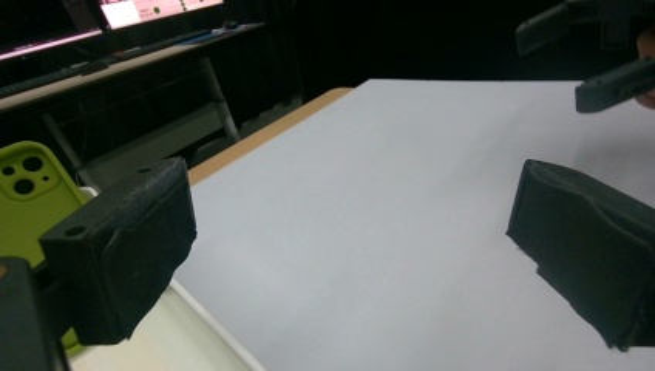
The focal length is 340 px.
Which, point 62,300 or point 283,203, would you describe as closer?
point 62,300

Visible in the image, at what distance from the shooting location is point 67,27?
1.30 meters

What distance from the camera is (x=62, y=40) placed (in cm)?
130.1

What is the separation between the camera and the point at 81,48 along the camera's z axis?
138.2cm

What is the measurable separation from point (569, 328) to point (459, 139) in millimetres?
257

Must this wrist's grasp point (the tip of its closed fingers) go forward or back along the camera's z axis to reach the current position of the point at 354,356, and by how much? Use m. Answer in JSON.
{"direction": "forward", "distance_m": 0.096}

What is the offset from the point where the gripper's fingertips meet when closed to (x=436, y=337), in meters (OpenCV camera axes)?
(0.058, 0.092, 0.095)

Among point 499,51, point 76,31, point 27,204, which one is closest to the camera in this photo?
point 27,204

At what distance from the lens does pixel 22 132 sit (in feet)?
4.34

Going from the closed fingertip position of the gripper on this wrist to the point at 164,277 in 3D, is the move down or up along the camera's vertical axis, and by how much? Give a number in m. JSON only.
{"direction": "down", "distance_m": 0.020}

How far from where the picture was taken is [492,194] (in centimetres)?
31.3

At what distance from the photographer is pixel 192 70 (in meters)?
1.77

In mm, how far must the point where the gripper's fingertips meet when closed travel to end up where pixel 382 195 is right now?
238

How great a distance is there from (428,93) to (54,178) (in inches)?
19.78

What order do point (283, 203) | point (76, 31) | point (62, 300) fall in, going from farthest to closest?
point (76, 31) → point (283, 203) → point (62, 300)

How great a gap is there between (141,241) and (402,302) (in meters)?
0.20

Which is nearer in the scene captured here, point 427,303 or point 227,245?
point 427,303

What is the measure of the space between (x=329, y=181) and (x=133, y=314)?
0.32 m

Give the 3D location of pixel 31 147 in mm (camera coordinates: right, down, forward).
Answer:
(-222, -29, 250)

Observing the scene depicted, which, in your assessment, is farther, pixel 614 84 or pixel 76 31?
pixel 76 31

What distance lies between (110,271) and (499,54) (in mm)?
1199

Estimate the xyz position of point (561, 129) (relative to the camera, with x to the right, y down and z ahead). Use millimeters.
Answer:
(268, -65, 381)

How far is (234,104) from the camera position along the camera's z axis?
2305 mm

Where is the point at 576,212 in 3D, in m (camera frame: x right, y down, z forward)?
(0.052, 0.006, 0.070)

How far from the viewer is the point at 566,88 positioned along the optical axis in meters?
0.47

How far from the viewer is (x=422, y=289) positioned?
23.9cm

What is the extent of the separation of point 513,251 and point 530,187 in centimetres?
19.9
